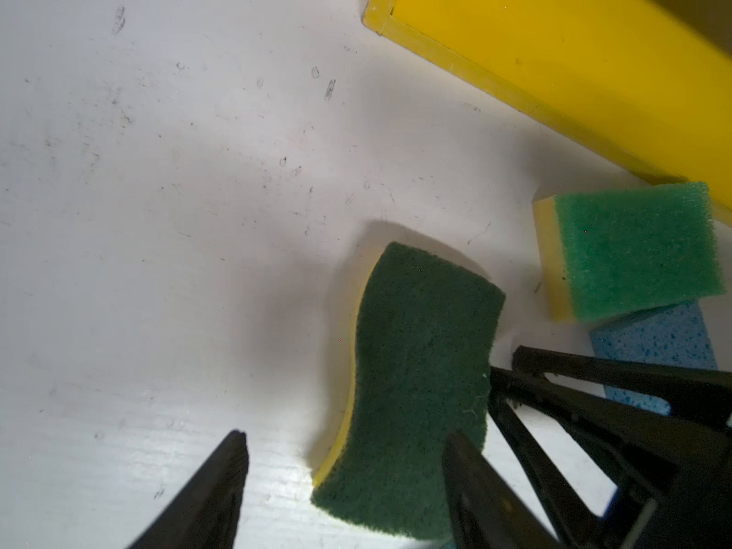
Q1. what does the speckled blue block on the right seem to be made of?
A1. it looks like it's made of sponge.

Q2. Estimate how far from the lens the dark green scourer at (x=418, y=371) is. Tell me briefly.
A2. The depth is 13.9 centimetres.

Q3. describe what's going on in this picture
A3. a few cleaning sponges are sitting on a scuffed white surface, with part of a bright yellow object in the top right corner. black gripper fingers reach in from the bottom and right, close to a curved sponge with a dark green top.

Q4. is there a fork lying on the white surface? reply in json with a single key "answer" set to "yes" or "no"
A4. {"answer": "no"}

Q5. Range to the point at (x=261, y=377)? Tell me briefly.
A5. It's 14.1 centimetres away.

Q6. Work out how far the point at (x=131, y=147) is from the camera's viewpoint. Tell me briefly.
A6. 12.8 centimetres.

